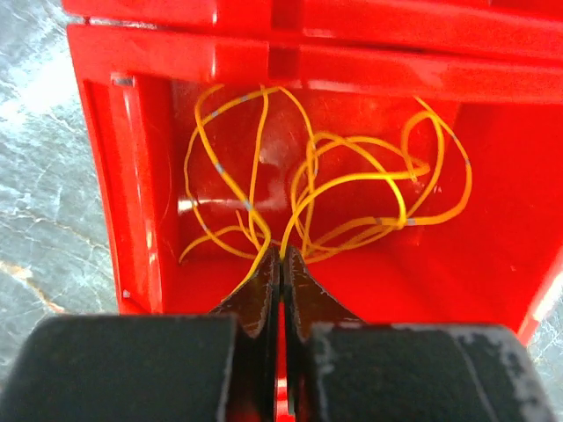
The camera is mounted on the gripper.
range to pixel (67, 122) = 141 mm
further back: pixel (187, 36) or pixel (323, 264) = pixel (323, 264)
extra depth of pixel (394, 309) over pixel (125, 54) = 80 mm
